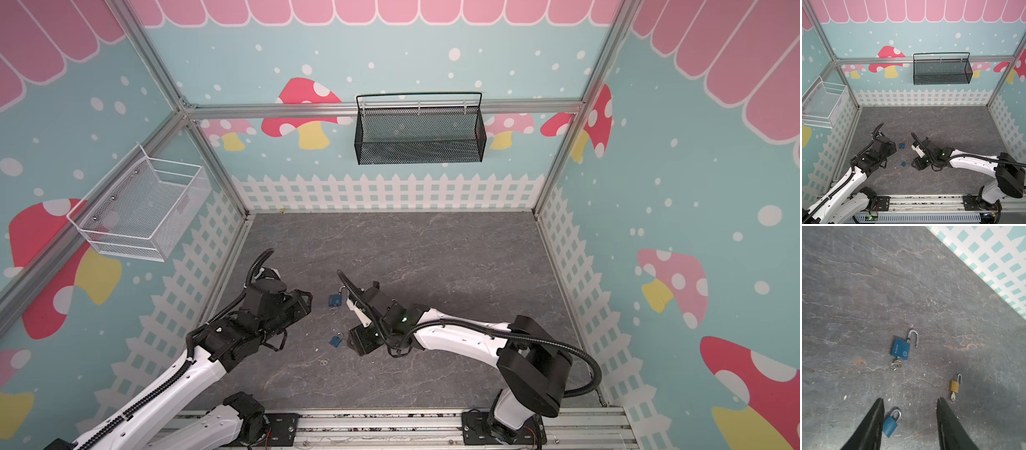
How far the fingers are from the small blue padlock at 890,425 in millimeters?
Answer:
Roughly 173 millimetres
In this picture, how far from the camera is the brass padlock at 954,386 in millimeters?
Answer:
Roughly 320 millimetres
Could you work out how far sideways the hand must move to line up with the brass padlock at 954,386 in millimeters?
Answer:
Right 119 millimetres
